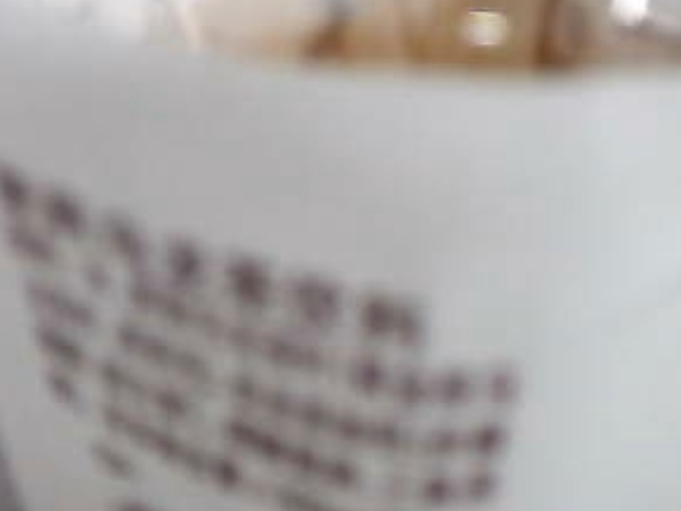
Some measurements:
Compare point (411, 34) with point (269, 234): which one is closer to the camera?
point (269, 234)
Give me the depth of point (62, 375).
7.0 centimetres
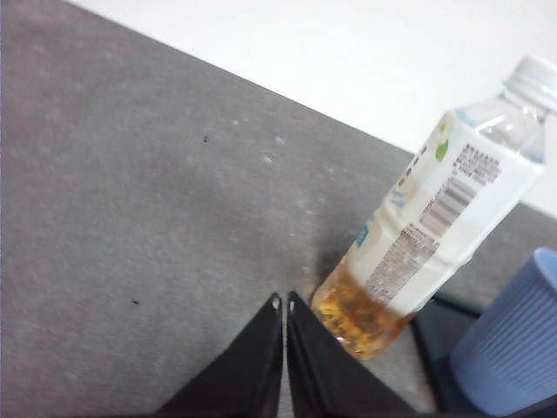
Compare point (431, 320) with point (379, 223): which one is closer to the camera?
point (379, 223)
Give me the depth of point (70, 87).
40.4 centimetres
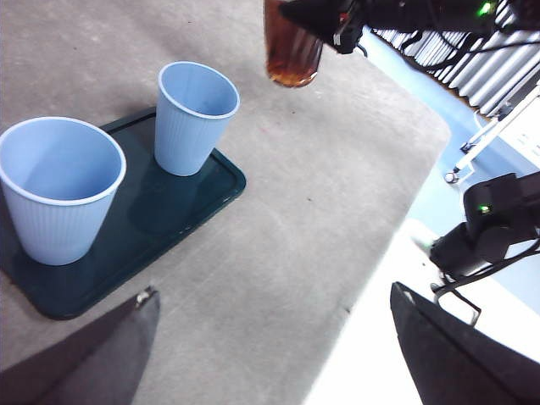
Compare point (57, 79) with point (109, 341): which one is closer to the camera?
point (109, 341)
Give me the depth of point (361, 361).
41.0 centimetres
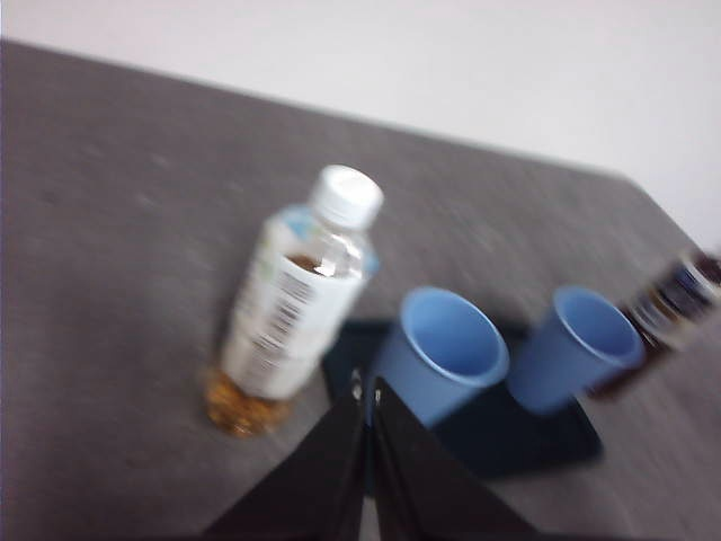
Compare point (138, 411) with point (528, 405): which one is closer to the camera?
point (138, 411)
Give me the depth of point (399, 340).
35.4 centimetres
